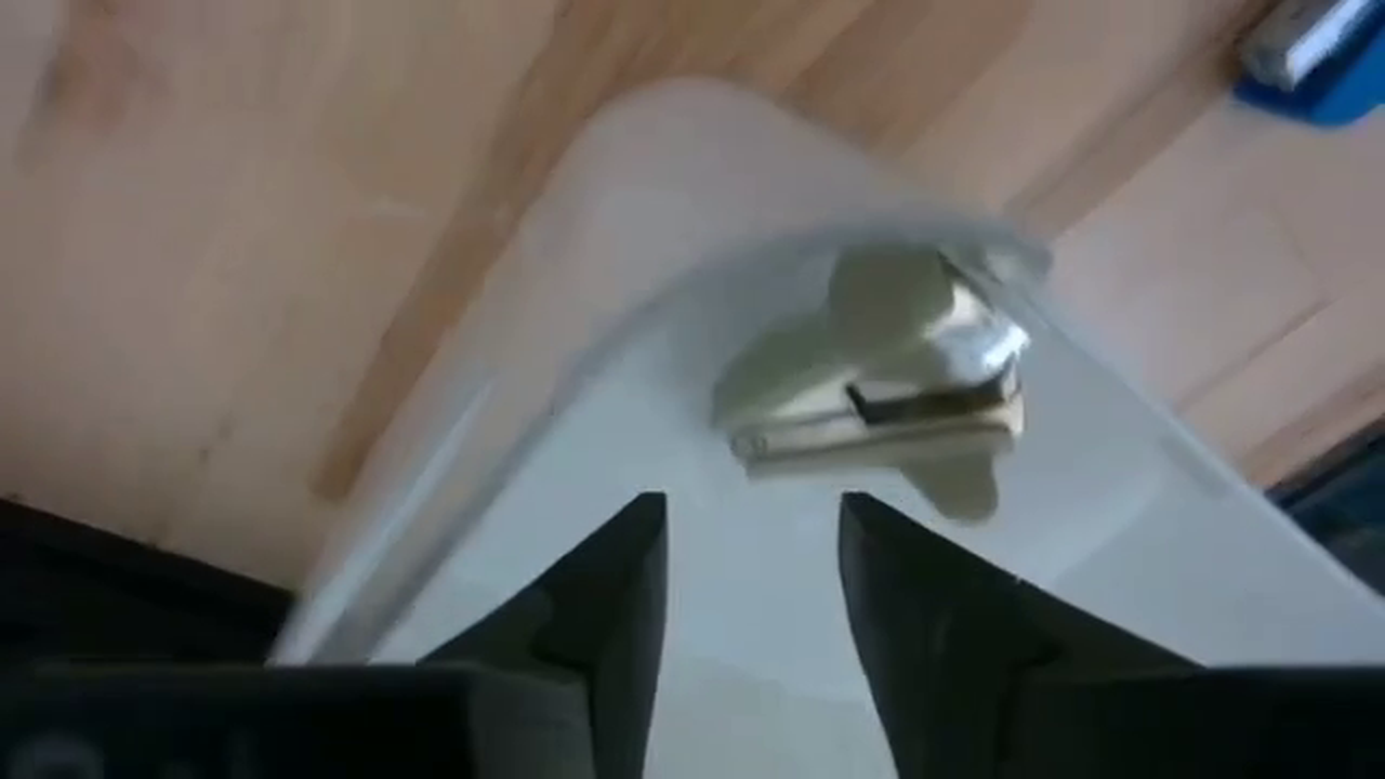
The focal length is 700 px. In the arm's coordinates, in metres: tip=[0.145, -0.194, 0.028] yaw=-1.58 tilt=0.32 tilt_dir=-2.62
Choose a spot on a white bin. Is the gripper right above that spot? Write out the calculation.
White bin: at (652, 282)
Spot straight below the gripper: (721, 396)
Offset right in the picture: about -0.011 m
Offset up in the picture: about 0.020 m
Picture right, in the arm's axes = (cos(yaw), sin(yaw)) = (cos(-1.58), sin(-1.58)) = (-0.009, -1.000)
Picture up, in the arm's axes = (-sin(yaw), cos(yaw)) = (1.000, -0.009)
Move = offset right * picture right + offset up * picture up = -0.011 * (-0.009, -1.000) + 0.020 * (1.000, -0.009) = (0.020, 0.011) m
New position = tip + move = (0.145, -0.194) + (0.020, 0.011) = (0.165, -0.183) m
Distance to move = sqrt(0.020^2 + 0.011^2) = 0.023 m
Lined up (within 0.02 m)? 0.023 >= 0.02, so no
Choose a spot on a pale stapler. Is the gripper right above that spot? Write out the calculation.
Pale stapler: at (888, 379)
Spot straight below the gripper: (721, 396)
Offset right in the picture: about 0.027 m
Offset up in the picture: about 0.010 m
Picture right, in the arm's axes = (cos(yaw), sin(yaw)) = (cos(-1.58), sin(-1.58)) = (-0.009, -1.000)
Picture up, in the arm's axes = (-sin(yaw), cos(yaw)) = (1.000, -0.009)
Move = offset right * picture right + offset up * picture up = 0.027 * (-0.009, -1.000) + 0.010 * (1.000, -0.009) = (0.010, -0.027) m
New position = tip + move = (0.145, -0.194) + (0.010, -0.027) = (0.155, -0.221) m
Distance to move = sqrt(0.010^2 + (-0.027)^2) = 0.029 m
Lined up (within 0.02 m)? 0.029 >= 0.02, so no
